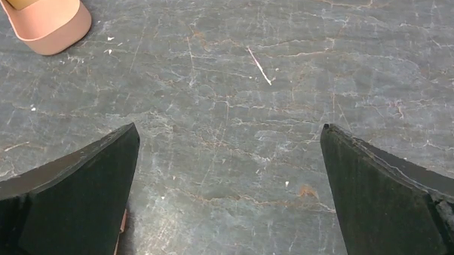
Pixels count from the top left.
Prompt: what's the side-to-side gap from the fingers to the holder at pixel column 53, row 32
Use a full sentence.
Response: Compared with the fingertips, the holder at pixel column 53, row 32 sits off to the side by 9.8 in left.

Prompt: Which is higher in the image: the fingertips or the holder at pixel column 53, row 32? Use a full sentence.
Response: In the image, the holder at pixel column 53, row 32 appears higher than the fingertips.

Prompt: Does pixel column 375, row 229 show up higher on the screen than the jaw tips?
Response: No.

